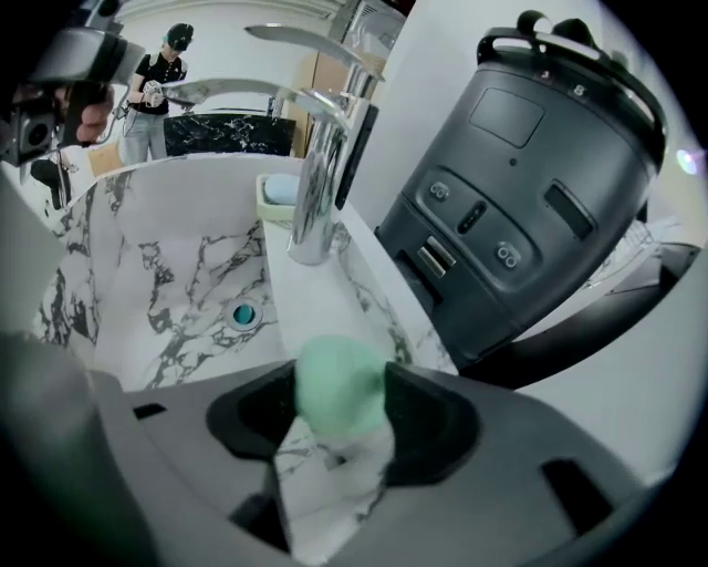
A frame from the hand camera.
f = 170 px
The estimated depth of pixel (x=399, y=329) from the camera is 0.125 meters.
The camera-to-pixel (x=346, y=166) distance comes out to 0.109 meters.
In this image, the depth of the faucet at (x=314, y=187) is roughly 0.120 meters.
